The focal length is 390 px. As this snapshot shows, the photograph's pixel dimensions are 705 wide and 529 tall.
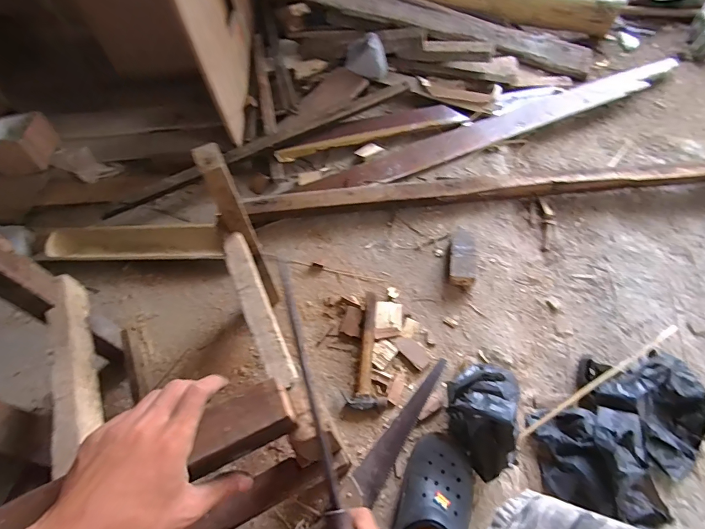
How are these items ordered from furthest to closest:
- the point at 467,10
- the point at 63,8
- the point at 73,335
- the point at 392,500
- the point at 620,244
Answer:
the point at 467,10
the point at 63,8
the point at 620,244
the point at 392,500
the point at 73,335

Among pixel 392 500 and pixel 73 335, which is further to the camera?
pixel 392 500

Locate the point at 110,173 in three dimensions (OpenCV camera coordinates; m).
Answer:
(-0.738, -0.277, 1.180)

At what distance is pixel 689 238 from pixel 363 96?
3.152 ft

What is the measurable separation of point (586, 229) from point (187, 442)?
1.04 meters

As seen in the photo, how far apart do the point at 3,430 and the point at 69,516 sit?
0.45 m

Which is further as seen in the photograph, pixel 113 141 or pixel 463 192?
pixel 113 141

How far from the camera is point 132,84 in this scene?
4.546 ft

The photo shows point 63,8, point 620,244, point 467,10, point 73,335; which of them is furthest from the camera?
point 467,10

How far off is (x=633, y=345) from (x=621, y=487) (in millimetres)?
330

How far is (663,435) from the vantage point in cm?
71.3

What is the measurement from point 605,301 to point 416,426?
0.53 metres

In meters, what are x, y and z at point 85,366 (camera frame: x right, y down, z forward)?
(-0.402, 0.154, 0.581)

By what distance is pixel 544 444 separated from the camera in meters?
0.73

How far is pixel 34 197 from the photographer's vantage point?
1100 millimetres

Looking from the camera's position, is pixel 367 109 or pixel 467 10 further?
pixel 467 10

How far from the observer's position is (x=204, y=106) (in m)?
1.45

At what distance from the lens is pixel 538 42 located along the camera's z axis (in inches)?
50.97

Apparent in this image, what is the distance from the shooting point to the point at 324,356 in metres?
0.84

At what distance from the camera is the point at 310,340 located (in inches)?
33.80

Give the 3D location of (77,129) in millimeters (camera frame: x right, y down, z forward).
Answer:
(-889, -436, 1250)

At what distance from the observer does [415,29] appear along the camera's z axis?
4.170 ft

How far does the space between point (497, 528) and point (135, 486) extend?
0.44 m
